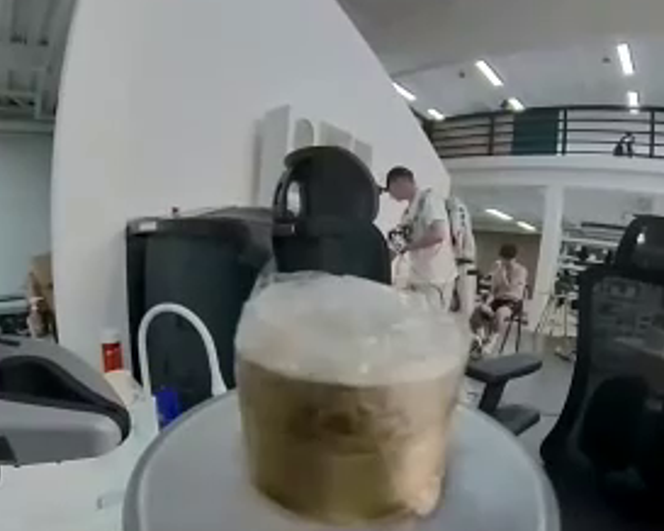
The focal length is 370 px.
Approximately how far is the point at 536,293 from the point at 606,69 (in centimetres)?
430.0

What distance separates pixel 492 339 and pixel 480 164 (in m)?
3.385

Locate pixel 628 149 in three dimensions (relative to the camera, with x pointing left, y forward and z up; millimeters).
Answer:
(-4278, 4576, 1906)

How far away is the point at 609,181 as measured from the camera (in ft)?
15.055

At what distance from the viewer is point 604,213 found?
5477mm

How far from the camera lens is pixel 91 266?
1.178m

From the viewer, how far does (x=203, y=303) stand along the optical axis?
107.2 centimetres

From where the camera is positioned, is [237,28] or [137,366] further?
[237,28]

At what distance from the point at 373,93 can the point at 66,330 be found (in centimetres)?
314.1

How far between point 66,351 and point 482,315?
4.034 metres

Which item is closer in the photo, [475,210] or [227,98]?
[227,98]

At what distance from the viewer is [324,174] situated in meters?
0.756

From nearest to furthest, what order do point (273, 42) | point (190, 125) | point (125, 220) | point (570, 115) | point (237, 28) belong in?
point (125, 220), point (190, 125), point (237, 28), point (273, 42), point (570, 115)

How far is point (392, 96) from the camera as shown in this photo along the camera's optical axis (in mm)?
3579

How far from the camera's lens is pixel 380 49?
661.8cm

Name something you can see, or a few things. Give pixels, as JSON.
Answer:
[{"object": "frosted bottle", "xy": [346, 386]}]

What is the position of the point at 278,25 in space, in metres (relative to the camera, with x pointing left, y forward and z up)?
(0.386, 2.563, 1.765)

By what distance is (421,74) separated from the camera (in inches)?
263.07
